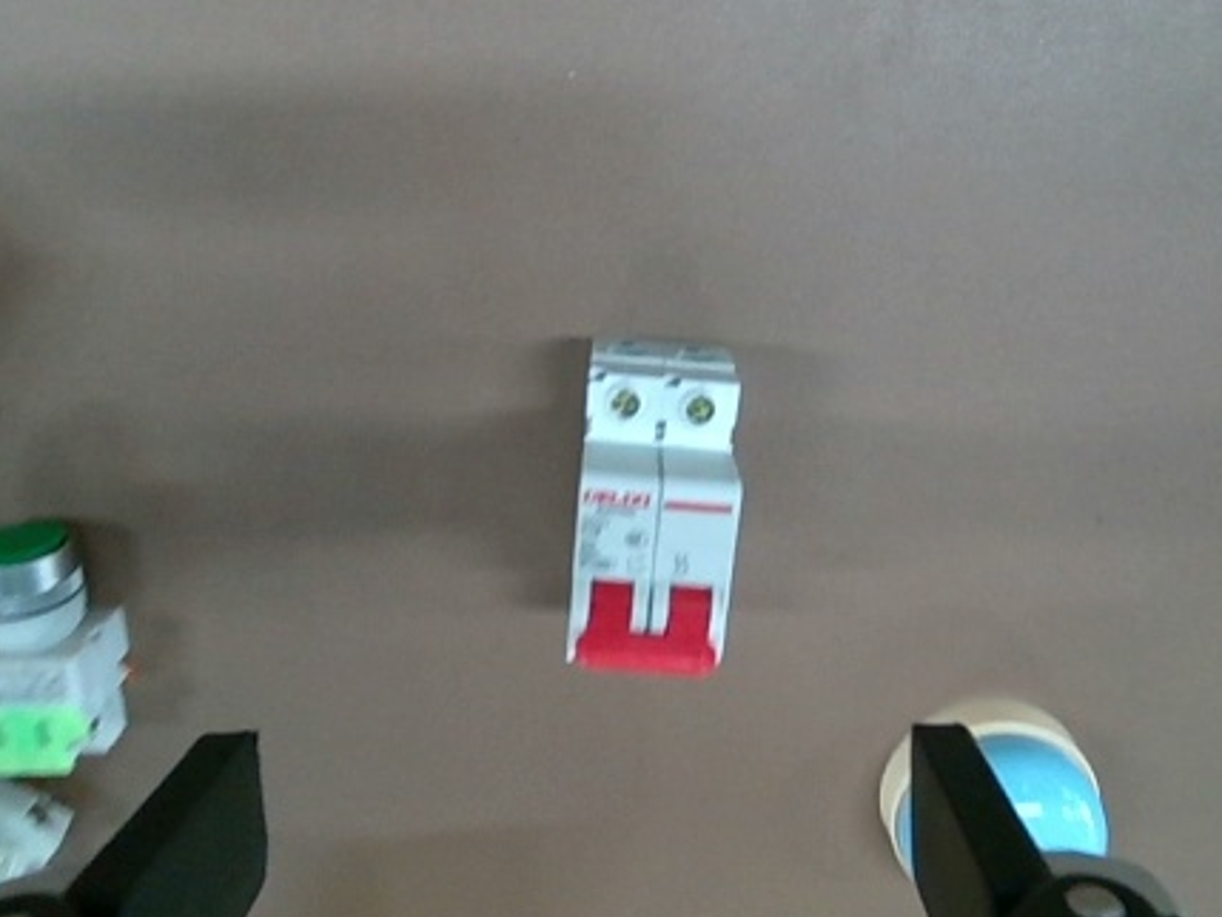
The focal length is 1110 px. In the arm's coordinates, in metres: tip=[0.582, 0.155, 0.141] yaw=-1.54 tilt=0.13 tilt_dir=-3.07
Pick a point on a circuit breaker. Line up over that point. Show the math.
Circuit breaker: at (659, 505)
Spot straight below the gripper: (604, 524)
Offset right in the image ≈ 0.012 m
Offset up in the image ≈ 0.005 m
Image right, in the arm's axes = (cos(yaw), sin(yaw)) = (cos(-1.54), sin(-1.54)) = (0.031, -1.000)
Image up, in the arm's axes = (-sin(yaw), cos(yaw)) = (1.000, 0.031)
Move = offset right × image right + offset up × image up = 0.012 × (0.031, -1.000) + 0.005 × (1.000, 0.031) = (0.005, -0.012) m
Goal = tip + move = (0.582, 0.155) + (0.005, -0.012) = (0.587, 0.143) m
Length of the move = √(0.005² + (-0.012)²) = 0.013 m
Already lined up (within 0.02 m)? 0.013 < 0.02, so yes
